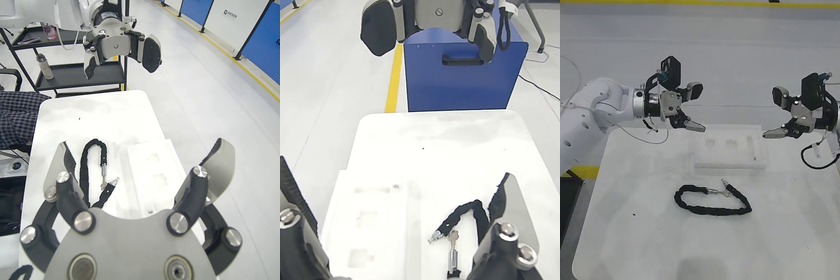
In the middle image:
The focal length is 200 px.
Where along the depth axis is the key @ (452, 238), counting from the camera? Give it in centimeters. Reply in plain English. The key @ (452, 238) sits about 45.8 cm away.
How long would a straight line from the metal lock cylinder @ (454, 259) to the key @ (452, 238) be? Give it in centimeters. Reply in plain English. Around 4.9 cm.
Determine the distance from the surface at (491, 175) to the surface at (333, 14). Give it in centimeters. Reply in plain English. Looks like 436.9 cm.
At what distance from the camera does the metal lock cylinder @ (454, 259) appear? Give it in centimeters. Reply in plain English. Its depth is about 42.1 cm.
Compare the depth of the surface at (317, 54) and the surface at (491, 175); which is closer to the camera? Reply in plain English. Closer: the surface at (491, 175)
Which is nearer to us in this shot, the surface at (316, 6) or the surface at (547, 20)? Reply in plain English. The surface at (547, 20), by the look of it.
What distance separates the surface at (547, 20) from the surface at (470, 174)? Give it in centimeters. Reply in plain English. I get 353.2 cm.
Which is nearest the camera out of the surface at (333, 14) and the surface at (432, 204)? Reply in plain English. The surface at (432, 204) is closer to the camera.
